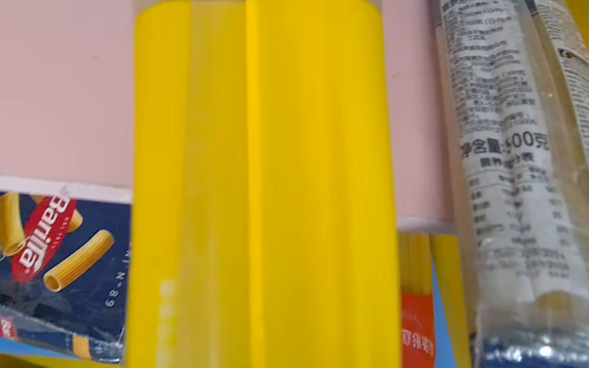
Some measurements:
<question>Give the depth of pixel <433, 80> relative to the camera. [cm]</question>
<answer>about 27.0 cm</answer>
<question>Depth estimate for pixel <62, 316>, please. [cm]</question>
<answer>about 35.3 cm</answer>
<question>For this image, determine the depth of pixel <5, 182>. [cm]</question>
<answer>about 18.9 cm</answer>
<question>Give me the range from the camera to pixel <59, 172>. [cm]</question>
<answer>about 19.2 cm</answer>
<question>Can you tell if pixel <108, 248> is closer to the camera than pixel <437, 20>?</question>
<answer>no</answer>
